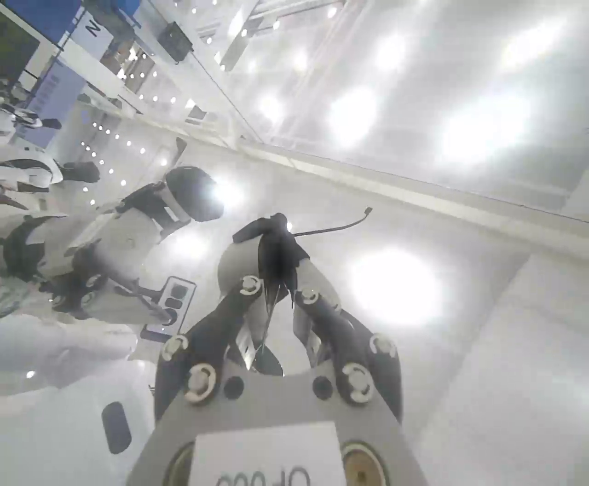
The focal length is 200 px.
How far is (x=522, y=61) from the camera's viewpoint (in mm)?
2079

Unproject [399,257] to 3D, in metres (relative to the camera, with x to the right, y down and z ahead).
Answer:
(1.115, 0.148, 1.965)

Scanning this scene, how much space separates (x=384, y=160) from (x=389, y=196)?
1.648ft

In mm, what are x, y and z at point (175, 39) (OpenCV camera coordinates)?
(-1304, -2441, 2486)

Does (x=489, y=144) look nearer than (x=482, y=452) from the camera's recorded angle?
No

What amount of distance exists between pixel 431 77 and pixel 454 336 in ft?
9.869

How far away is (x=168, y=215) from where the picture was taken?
0.200m

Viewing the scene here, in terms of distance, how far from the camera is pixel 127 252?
0.171m

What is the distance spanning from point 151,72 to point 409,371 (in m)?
8.334

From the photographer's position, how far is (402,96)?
8.731 feet

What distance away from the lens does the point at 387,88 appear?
9.119 feet

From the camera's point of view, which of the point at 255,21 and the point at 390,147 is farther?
the point at 255,21

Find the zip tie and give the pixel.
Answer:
(328, 228)

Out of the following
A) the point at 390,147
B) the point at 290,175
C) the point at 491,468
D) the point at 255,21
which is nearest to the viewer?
the point at 491,468

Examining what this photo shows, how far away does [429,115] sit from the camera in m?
2.334

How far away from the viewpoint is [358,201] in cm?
238.5

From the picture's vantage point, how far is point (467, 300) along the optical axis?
5.340 ft

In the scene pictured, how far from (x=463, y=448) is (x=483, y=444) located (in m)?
0.123
